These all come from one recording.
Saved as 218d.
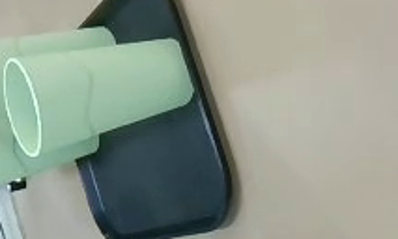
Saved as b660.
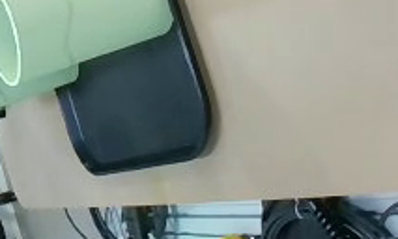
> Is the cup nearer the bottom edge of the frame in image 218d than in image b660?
Yes.
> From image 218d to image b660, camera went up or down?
Down.
